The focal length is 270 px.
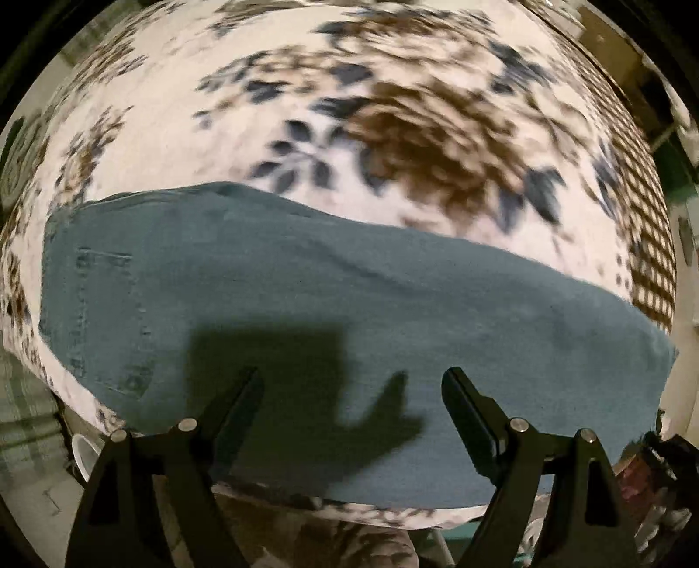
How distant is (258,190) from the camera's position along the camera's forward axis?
17.6 centimetres

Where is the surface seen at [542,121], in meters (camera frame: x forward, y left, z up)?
(0.178, -0.194, 0.179)

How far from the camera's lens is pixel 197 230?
168 millimetres

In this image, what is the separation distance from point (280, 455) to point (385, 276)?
14.7 cm

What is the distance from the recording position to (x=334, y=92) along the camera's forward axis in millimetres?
186

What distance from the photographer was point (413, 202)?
0.178m

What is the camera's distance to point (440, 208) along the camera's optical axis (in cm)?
17.7

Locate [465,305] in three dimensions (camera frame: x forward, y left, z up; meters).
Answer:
(0.163, -0.072, -0.005)

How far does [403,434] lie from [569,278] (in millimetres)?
181

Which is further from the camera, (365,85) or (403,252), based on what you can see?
(365,85)

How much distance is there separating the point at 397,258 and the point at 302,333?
0.075 meters

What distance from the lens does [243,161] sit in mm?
184

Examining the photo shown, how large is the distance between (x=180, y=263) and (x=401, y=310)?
0.536 feet

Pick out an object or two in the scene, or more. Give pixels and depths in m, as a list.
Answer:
- floral bedspread [393, 109]: 0.182 m

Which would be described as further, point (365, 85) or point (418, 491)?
point (365, 85)

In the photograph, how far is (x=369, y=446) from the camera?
0.542 feet

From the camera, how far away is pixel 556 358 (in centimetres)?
16.2
